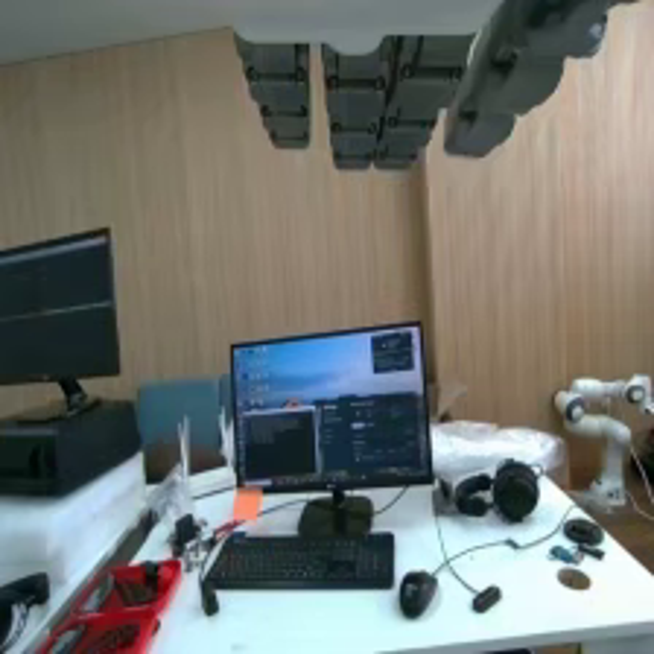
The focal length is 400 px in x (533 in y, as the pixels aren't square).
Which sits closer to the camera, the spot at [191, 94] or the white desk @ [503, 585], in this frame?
white desk @ [503, 585]
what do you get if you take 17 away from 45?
45 minus 17 is 28.
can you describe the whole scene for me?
a white desk holds a lit screen, a black keyboard, a mouse and a pair of black headphones, with red trays of small items at the left. another screen sits on a black box further left, and a white robot arm stands off to the right. the walls behind are light wood, and dark gripper parts hang into view at the top.
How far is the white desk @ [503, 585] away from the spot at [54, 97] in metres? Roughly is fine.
3.4
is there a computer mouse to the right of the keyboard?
yes, a black one
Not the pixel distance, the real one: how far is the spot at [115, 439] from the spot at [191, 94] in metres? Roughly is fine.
2.1
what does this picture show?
a white desk with a computer setup on it, in a room with wood-panelled walls.
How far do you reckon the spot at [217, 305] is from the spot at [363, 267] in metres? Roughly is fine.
1.0
